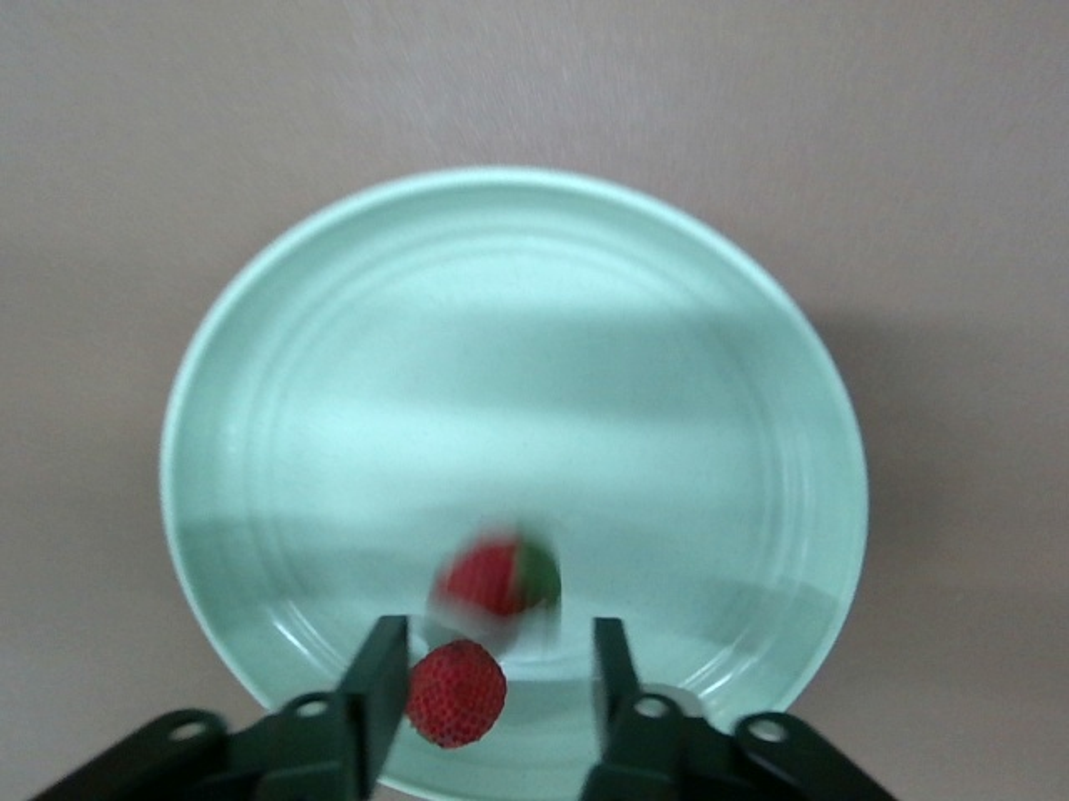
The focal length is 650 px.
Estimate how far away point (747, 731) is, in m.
0.107
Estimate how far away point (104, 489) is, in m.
0.217
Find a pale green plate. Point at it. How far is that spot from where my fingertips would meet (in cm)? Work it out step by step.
Where the fingertips would meet: at (499, 652), depth ≈ 16.4 cm
Pale green plate: at (501, 334), depth ≈ 18.8 cm
Forward = object depth - fingertip depth = 18.8 - 16.4 = 2.4 cm
Right of the fingertips ≈ -0.1 cm
Down from the fingertips ≈ -8.3 cm
Straight-line distance = sqrt(forward^2 + right^2 + down^2) = sqrt(2.4^2 + (-0.1)^2 + (-8.3)^2) = 8.6 cm
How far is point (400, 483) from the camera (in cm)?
20.4
